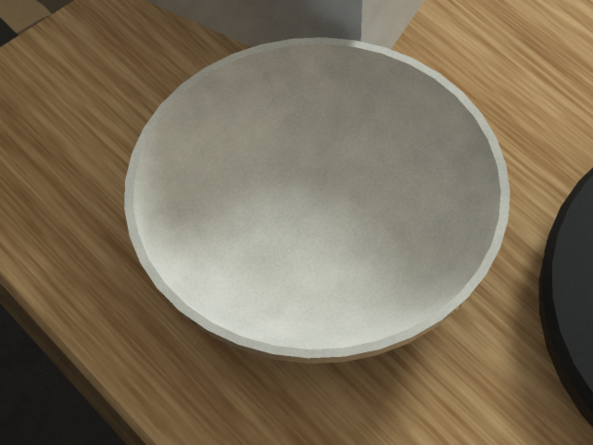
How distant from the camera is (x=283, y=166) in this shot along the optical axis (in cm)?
50.6

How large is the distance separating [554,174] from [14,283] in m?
0.195

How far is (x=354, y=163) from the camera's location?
1.662 feet

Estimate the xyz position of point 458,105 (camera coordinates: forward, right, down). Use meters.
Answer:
(0.485, 0.056, -0.040)

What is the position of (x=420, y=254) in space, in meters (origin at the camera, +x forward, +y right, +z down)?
(0.484, 0.042, 0.011)

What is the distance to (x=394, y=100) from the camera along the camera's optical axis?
502mm

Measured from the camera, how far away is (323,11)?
0.500 metres

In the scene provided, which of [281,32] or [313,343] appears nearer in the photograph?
[313,343]

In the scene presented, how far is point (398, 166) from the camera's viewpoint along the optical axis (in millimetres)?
502

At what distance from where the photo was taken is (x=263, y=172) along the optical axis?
505 millimetres

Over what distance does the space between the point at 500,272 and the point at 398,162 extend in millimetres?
54

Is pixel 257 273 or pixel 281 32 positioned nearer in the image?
pixel 257 273

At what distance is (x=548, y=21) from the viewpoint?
0.546 meters

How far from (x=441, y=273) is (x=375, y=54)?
0.082 metres

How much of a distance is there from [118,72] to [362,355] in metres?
0.166

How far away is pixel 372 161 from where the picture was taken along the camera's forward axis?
50.6 centimetres

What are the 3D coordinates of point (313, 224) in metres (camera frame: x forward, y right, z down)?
(0.493, 0.006, 0.001)

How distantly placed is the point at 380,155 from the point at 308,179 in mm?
27

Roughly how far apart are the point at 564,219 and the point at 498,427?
77 millimetres

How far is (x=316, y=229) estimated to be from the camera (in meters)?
0.492
